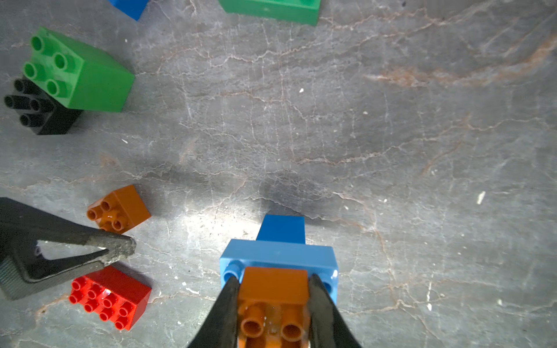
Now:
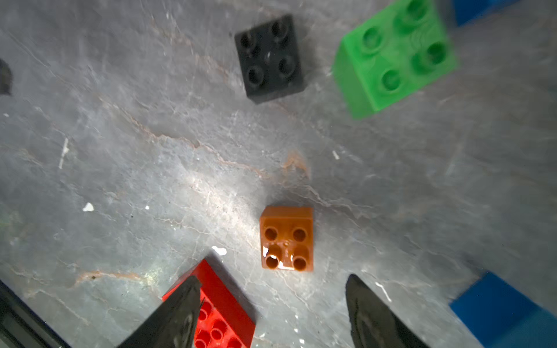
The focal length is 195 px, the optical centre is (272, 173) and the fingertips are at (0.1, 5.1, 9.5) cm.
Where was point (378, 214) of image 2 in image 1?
[170, 166]
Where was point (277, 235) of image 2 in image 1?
[96, 214]
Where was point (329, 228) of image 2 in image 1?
[150, 192]
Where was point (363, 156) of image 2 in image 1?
[139, 132]
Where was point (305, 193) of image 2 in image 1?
[124, 177]
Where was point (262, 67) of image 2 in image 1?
[28, 113]
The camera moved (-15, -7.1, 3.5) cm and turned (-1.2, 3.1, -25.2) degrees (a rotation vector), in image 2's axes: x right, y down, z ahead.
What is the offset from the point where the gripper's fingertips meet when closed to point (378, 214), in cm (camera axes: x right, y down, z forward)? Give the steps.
In image 1: (170, 166)
Lens distortion: small
Without the rotation = (170, 166) rotated by (1.2, -3.1, 25.2) degrees = (170, 115)
Shift in x = 170 - 378 = -208 px
Pixels from centre = 170 - 272 = -102 px
Depth = (focal length * move right - pixels from centre * move ahead) / shift = (195 * (-15) - (-102) * 3.5) / (-208) = (-2925 - (-357)) / (-208) = -2568 / (-208) = 12.3 cm
Right of the camera ~ 6.7 cm
Down from the camera ~ 2.4 cm
Offset = (right, down, depth) - fingertips = (6.7, 2.4, 12.3) - (0.1, 5.1, 9.5) = (6.6, -2.7, 2.8) cm
If I closed now, would that point be between the fingertips? no
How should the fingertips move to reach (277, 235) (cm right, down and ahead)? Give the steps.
In image 1: (96, 214)
Lens distortion: small
Without the rotation = (96, 214) rotated by (1.2, -3.1, 25.2) degrees = (76, 127)
Shift in x = 76 - 277 = -201 px
Pixels from centre = 76 - 272 = -196 px
Depth = (focal length * move right - pixels from centre * move ahead) / shift = (195 * (-15) - (-196) * 3.5) / (-201) = (-2925 - (-686)) / (-201) = -2239 / (-201) = 11.1 cm
Right of the camera ~ 0.3 cm
Down from the camera ~ 3.3 cm
Offset = (right, down, depth) - fingertips = (0.3, 3.3, 11.1) - (0.1, 5.1, 9.5) = (0.2, -1.8, 1.6) cm
If I closed now, would that point be between the fingertips? no
